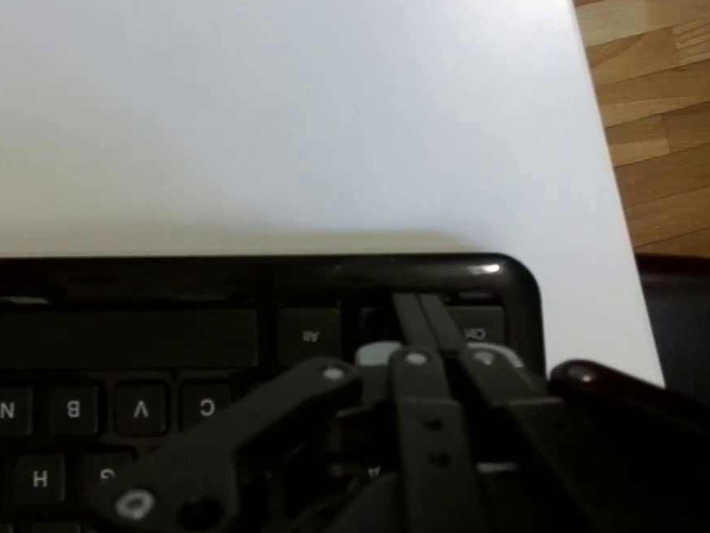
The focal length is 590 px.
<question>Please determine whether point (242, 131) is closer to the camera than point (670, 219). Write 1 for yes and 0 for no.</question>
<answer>1</answer>
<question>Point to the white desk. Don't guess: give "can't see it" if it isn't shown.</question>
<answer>(187, 126)</answer>
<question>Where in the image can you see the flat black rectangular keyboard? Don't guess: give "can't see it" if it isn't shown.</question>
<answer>(62, 338)</answer>
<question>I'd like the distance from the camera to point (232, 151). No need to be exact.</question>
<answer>Around 19 cm</answer>
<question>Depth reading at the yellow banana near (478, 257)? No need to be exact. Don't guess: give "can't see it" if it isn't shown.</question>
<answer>can't see it</answer>
